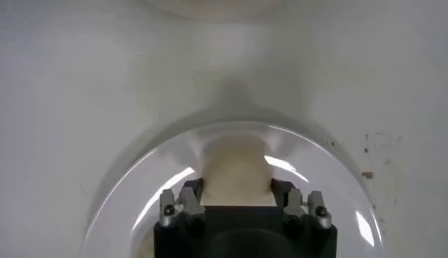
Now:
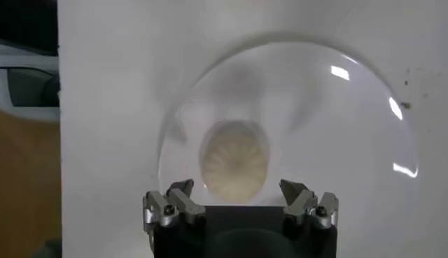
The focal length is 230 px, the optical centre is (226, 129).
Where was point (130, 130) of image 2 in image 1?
[48, 226]
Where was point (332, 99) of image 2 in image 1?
[284, 176]
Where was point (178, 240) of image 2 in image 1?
on the gripper
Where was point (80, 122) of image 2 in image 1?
out of view
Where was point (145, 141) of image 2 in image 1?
[67, 238]
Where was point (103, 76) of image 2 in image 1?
[14, 163]
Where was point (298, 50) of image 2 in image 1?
[240, 128]
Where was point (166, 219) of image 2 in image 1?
on the gripper
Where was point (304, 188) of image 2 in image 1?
on the gripper
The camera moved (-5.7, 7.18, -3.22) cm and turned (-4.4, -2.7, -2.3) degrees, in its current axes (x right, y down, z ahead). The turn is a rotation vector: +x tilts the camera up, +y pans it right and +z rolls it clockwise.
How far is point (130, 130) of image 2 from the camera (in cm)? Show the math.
Same point in image 1: (48, 226)
Lens distortion: small
With the camera's turn undone = (48, 226) rotated by (4.4, 2.7, 2.3) degrees = (66, 196)
Disparity in y = 196 - 130 = 66 px
Pixels from centre = 196 - 129 = 67 px
Depth = (focal length × move down - pixels from centre × move ahead) / disparity = (230 × 7.18 - 67 × (-3.22)) / 66 = (1651.4 - (-215.74)) / 66 = 1867.14 / 66 = 28.3 cm
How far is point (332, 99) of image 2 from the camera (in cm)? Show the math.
Same point in image 1: (284, 176)
Lens distortion: small
With the camera's turn undone = (284, 176) rotated by (4.4, 2.7, 2.3) degrees = (293, 161)
Disparity in y = 161 - 99 = 62 px
Pixels from centre = 161 - 129 = 32 px
Depth = (focal length × move down - pixels from centre × move ahead) / disparity = (230 × 7.18 - 32 × (-3.22)) / 62 = (1651.4 - (-103.04)) / 62 = 1754.44 / 62 = 28.3 cm
